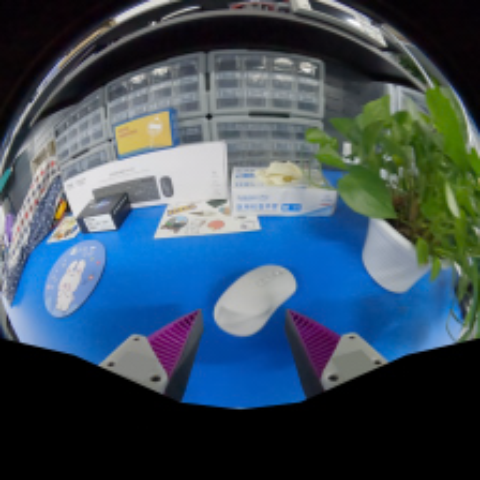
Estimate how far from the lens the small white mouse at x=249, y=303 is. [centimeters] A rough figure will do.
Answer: 20 cm
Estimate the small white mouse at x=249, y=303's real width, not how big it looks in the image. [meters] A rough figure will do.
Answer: 0.06 m
